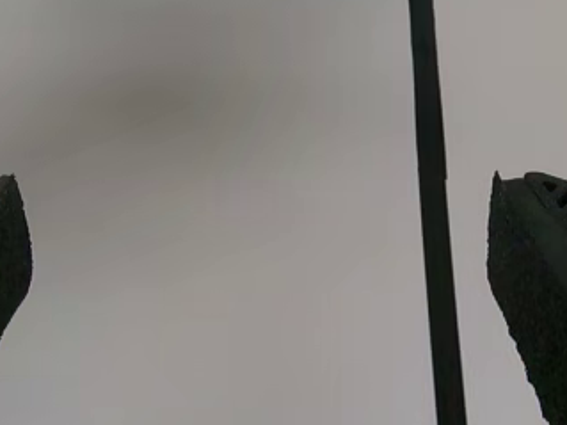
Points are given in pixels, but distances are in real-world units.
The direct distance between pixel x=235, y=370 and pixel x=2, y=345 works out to 13.9 centimetres.
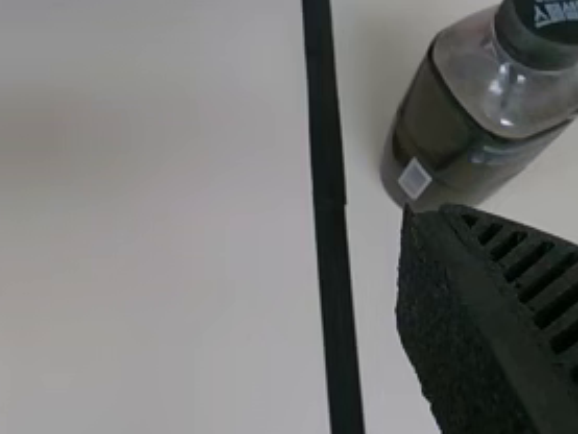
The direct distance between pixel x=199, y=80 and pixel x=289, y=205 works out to 9.7 centimetres.
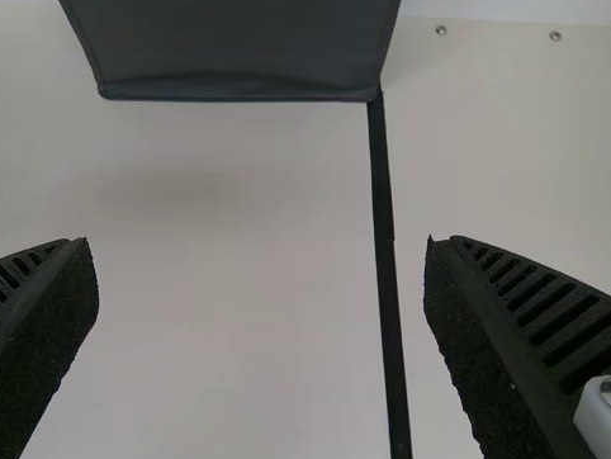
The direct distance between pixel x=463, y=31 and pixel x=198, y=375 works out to 48.9 centimetres.
